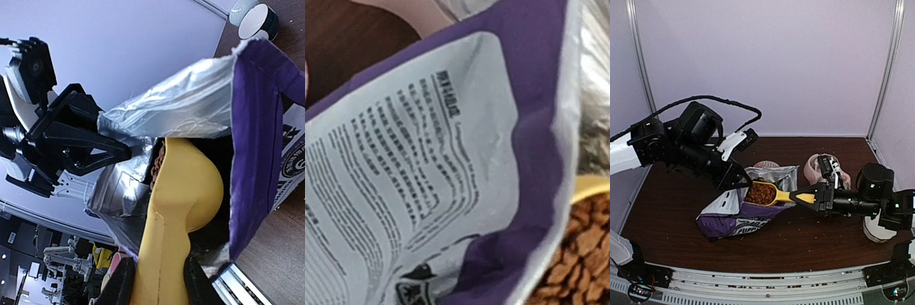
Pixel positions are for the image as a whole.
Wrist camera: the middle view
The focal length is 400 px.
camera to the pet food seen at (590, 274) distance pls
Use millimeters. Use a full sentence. From the viewpoint of this photo, the pet food seen at (590, 274) is 123mm away.
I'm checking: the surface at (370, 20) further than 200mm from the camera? Yes.
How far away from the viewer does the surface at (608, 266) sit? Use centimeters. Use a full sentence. The range from the camera to the surface at (608, 266) is 12.5cm.
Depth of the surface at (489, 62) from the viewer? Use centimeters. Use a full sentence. The estimated depth of the surface at (489, 62) from the camera is 11.7cm.
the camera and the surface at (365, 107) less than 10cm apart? No.
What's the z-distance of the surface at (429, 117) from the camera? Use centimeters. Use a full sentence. Relative to the camera, the surface at (429, 117) sits at a depth of 12.8cm.
